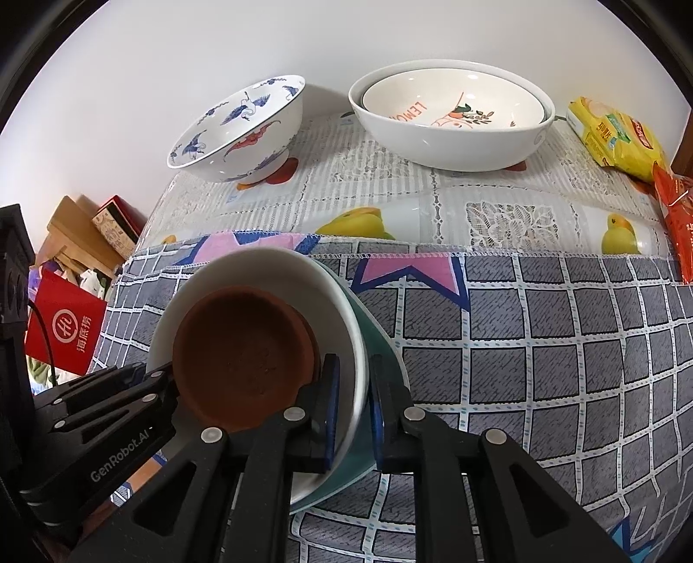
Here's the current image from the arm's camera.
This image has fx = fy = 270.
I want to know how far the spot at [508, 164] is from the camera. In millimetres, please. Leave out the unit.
171
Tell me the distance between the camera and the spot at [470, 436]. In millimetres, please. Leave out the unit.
68
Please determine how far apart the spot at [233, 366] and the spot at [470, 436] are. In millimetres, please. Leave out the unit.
110
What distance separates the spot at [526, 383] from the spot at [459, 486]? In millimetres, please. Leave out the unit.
116
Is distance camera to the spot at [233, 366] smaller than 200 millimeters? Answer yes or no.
Yes.
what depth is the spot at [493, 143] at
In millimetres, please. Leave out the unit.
146
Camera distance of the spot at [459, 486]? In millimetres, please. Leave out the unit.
48
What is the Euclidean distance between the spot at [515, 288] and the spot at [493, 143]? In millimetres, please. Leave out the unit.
102
